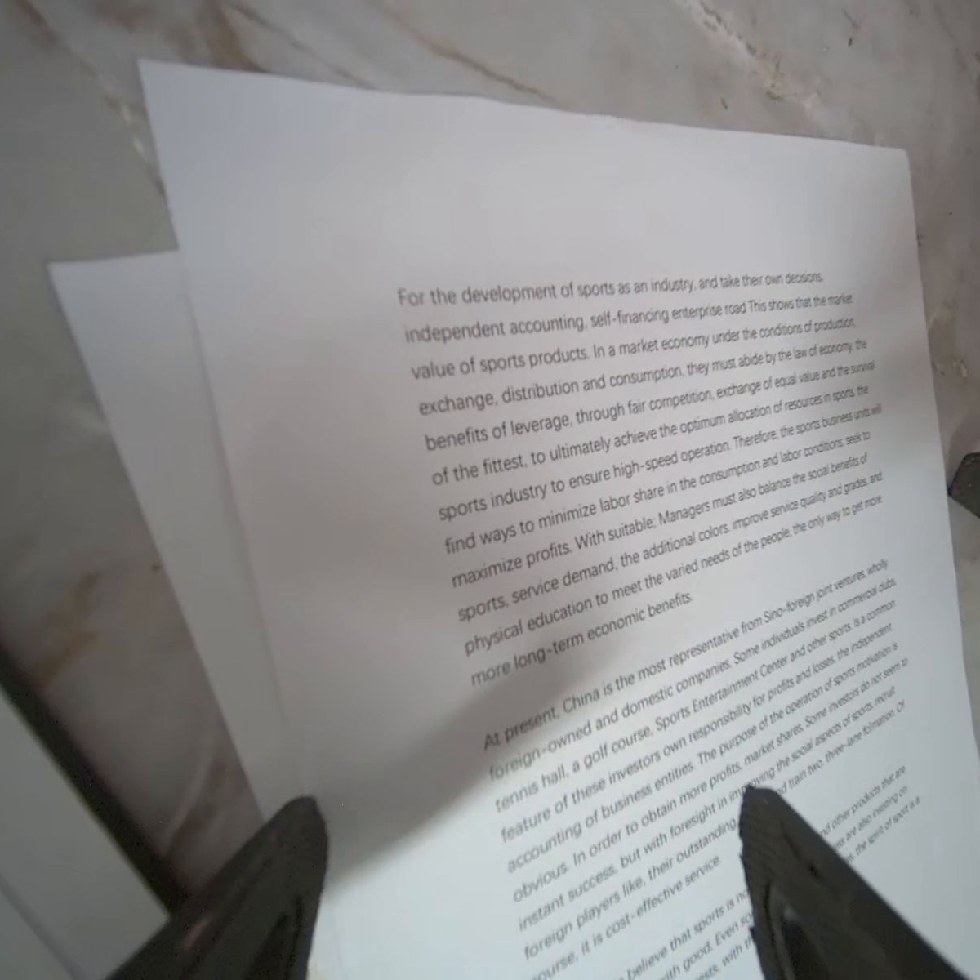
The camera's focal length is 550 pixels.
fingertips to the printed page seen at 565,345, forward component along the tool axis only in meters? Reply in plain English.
Depth-wise, along the approach, the printed page seen at 565,345 lies in front of the fingers by 0.06 m.
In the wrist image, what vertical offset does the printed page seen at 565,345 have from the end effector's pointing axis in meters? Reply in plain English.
Aligning the fingers with the printed page seen at 565,345, as seen in the wrist camera, takes a vertical move of 0.06 m up.
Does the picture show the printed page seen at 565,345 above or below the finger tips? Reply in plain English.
In the picture, the printed page seen at 565,345 is above the finger tips.
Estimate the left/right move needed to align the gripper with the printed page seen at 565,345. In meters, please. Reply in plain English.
I need to move sideways to line up with the printed page seen at 565,345, and the move is 0.01 m right.
